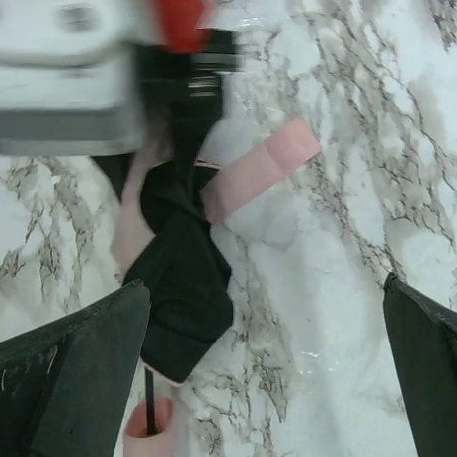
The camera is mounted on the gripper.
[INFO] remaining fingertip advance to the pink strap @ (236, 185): 13 cm.
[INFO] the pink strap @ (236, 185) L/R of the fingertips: Left.
